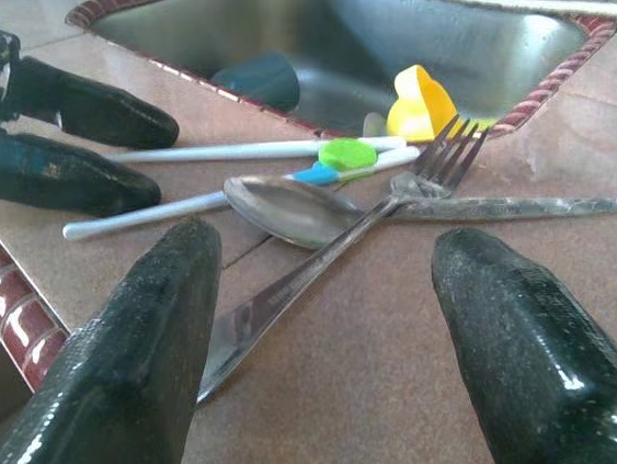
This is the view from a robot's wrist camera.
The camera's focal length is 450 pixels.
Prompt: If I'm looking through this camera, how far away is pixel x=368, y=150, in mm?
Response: Approx. 202 millimetres.

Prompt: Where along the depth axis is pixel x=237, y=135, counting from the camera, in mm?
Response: Approx. 228 millimetres.

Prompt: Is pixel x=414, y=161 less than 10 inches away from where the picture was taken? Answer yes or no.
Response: Yes.

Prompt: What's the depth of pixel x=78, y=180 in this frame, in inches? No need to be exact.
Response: Approx. 6 inches.

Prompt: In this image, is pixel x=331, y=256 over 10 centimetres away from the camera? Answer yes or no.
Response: Yes.

